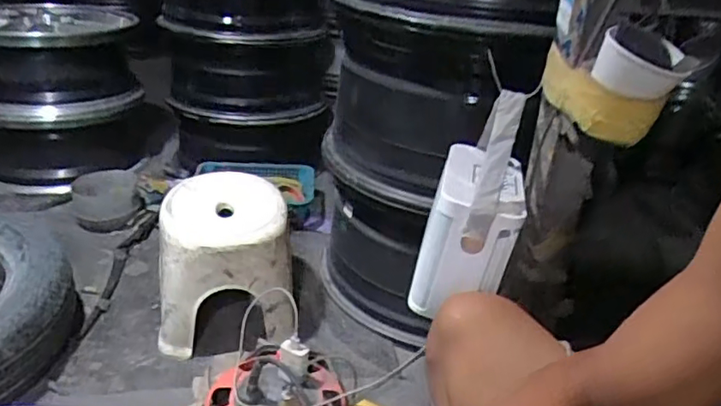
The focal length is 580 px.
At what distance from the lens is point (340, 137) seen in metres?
0.988

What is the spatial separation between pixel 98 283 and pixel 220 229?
1.103 ft

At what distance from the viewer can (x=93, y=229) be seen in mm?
1271

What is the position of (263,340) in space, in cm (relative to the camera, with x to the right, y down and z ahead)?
(-16.9, 23.9, 101.7)

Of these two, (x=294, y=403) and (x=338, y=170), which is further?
(x=338, y=170)

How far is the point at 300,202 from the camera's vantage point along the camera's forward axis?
1.393 meters

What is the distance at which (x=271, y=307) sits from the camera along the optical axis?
101.6 centimetres

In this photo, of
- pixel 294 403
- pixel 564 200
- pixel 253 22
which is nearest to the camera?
pixel 564 200

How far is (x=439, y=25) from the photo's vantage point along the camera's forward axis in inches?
29.84

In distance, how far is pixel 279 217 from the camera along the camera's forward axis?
1.019 metres

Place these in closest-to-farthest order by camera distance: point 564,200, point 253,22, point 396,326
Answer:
point 564,200, point 396,326, point 253,22

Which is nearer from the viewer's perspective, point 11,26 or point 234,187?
point 234,187

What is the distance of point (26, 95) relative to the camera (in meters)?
1.240

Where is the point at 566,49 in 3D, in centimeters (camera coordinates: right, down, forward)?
(21.5, -16.0, 61.0)

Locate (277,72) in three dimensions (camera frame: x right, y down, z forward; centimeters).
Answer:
(-20.2, -31.9, 143.0)

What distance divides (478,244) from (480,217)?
31mm

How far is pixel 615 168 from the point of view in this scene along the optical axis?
2.202 ft

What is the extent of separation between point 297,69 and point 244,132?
0.216 metres

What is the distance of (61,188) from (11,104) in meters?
0.207

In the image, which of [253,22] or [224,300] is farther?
[253,22]

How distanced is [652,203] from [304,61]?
3.201 ft

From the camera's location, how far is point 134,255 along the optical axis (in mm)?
1214

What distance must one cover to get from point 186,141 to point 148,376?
0.630 metres
